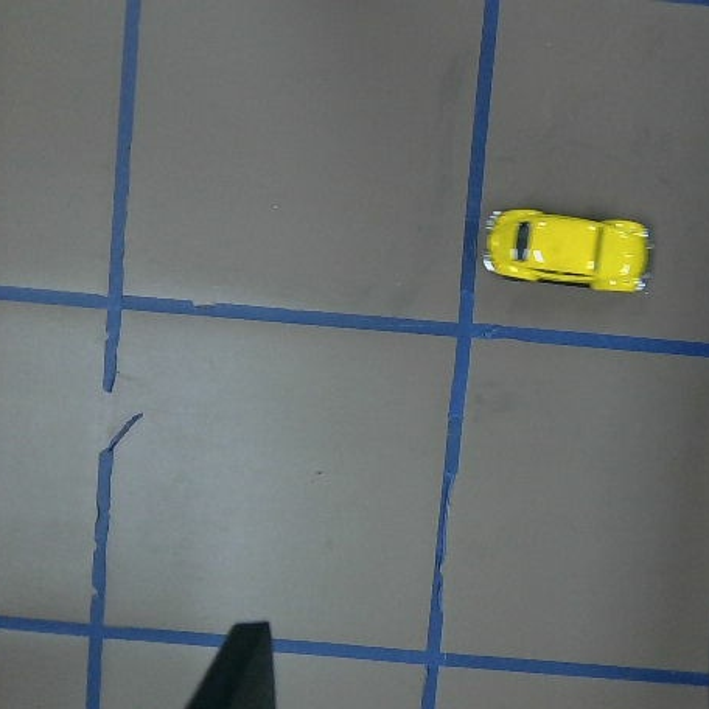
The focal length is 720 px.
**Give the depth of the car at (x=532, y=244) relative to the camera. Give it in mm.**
Roughly 483 millimeters.

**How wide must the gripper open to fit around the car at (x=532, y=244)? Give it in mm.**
I'd estimate 43 millimeters.

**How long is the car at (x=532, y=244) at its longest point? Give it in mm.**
Roughly 112 millimeters at its longest.

